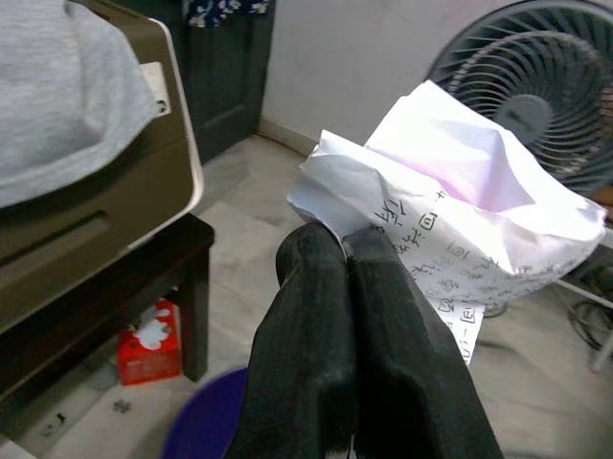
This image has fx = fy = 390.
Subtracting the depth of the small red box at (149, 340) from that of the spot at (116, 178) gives -40.5 centimeters.
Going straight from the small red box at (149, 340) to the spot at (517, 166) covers 77.8 centimeters.
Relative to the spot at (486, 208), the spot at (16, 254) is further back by 19.5 centimeters.
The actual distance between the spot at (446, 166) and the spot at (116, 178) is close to 32.0 centimeters.
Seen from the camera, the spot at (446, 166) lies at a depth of 10.5 centimeters.
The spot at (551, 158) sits 47.5 centimeters from the camera.
